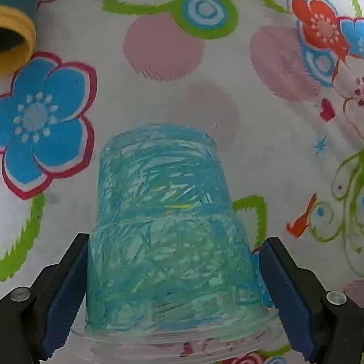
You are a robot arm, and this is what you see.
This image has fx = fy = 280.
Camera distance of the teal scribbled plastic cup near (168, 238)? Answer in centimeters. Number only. 7.9
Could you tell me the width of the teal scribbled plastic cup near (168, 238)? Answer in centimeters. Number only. 5.2
